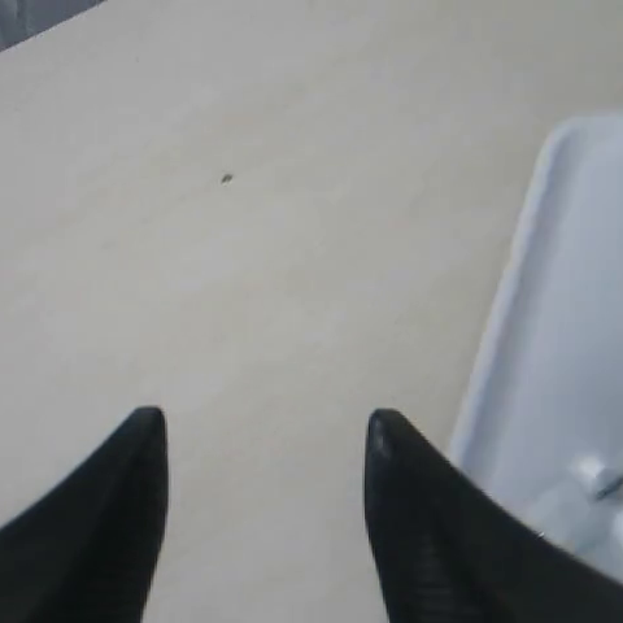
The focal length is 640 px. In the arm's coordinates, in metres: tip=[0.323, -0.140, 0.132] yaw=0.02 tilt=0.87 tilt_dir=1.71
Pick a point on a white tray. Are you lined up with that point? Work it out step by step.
White tray: at (573, 390)
Spot straight below the gripper: (317, 549)
Error right in the image ≈ 0.108 m
Error up in the image ≈ 0.060 m
Image right, in the arm's axes = (cos(yaw), sin(yaw)) = (cos(0.02), sin(0.02)) = (1.000, 0.020)
Image up, in the arm's axes = (-sin(yaw), cos(yaw)) = (-0.020, 1.000)
Move = error right * image right + error up * image up = 0.108 * (1.000, 0.020) + 0.060 * (-0.020, 1.000) = (0.107, 0.062) m
Goal = tip + move = (0.323, -0.140) + (0.107, 0.062) = (0.430, -0.078) m
Length of the move = sqrt(0.107^2 + 0.062^2) = 0.124 m
Lined up (within 0.02 m)? 0.124 >= 0.02, so no
